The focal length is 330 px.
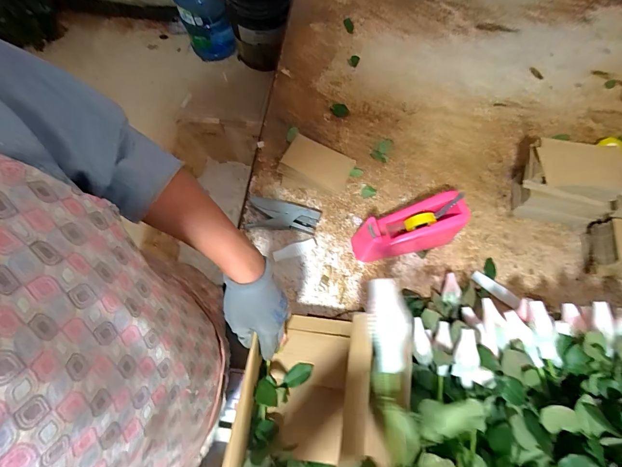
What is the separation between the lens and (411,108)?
0.764 metres

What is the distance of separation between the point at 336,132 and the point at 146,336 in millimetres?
601

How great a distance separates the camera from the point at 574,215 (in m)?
0.627

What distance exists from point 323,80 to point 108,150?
0.582 meters

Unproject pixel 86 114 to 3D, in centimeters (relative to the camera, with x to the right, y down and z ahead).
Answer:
(-21.8, -11.6, 31.7)

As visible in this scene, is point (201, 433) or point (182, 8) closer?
point (201, 433)

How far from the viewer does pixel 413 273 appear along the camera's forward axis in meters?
0.648

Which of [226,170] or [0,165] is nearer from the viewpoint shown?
[0,165]

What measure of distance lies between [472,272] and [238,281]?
1.565ft

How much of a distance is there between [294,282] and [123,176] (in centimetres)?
37.0

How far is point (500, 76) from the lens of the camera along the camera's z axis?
0.777m

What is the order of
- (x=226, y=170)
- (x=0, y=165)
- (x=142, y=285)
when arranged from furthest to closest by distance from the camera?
(x=226, y=170) → (x=142, y=285) → (x=0, y=165)

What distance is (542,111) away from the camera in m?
0.760

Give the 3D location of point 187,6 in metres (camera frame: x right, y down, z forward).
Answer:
(-0.559, -1.029, 1.481)

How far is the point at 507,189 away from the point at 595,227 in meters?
0.169

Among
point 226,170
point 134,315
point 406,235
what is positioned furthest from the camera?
point 226,170

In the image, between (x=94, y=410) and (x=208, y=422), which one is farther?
(x=208, y=422)

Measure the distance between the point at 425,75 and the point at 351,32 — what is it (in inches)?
8.70

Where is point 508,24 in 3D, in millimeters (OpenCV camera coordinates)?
(513, -542, 848)

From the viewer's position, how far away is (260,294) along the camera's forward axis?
41.3 centimetres

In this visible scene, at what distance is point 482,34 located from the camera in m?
0.848

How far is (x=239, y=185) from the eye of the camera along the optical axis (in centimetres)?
149.4

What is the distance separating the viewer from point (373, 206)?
690 millimetres
